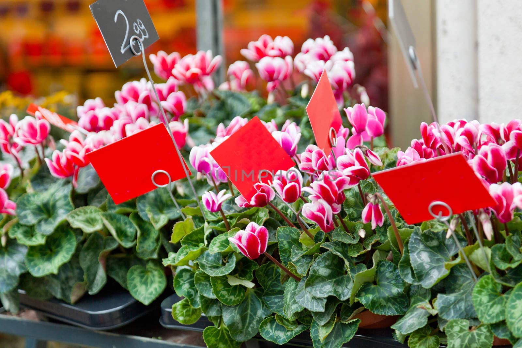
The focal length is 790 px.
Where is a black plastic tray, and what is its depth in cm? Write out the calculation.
Pixel: (94, 308)
Opposite edges: (21, 305), (158, 309)
Size in pixels = sqrt((158 - 21)^2 + (309 - 305)^2) = 137 px
Real size: about 15.7 cm
Depth = focal length * real size / size in pixels = 790 * 15.7 / 137 = 90.5 cm
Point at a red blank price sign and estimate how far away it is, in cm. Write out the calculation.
Pixel: (434, 188)
Opposite edges: (381, 187), (485, 188)
Size in pixels = sqrt((485 - 381)^2 + (188 - 187)^2) = 104 px
Real size: about 9.1 cm
Depth = focal length * real size / size in pixels = 790 * 9.1 / 104 = 69.1 cm
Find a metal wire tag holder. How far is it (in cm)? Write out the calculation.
Pixel: (167, 127)
Opposite edges: (134, 35), (205, 219)
Size in pixels = sqrt((205 - 134)^2 + (219 - 35)^2) = 197 px
Real size: about 20.7 cm
Depth = focal length * real size / size in pixels = 790 * 20.7 / 197 = 83.0 cm
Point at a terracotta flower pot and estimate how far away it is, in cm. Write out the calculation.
Pixel: (375, 320)
Opposite edges: (353, 317), (396, 321)
Size in pixels = sqrt((396 - 353)^2 + (321 - 317)^2) = 43 px
Real size: about 4.2 cm
Depth = focal length * real size / size in pixels = 790 * 4.2 / 43 = 77.2 cm
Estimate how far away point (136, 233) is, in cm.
94.0
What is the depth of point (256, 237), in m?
0.752
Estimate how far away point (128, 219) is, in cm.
94.1
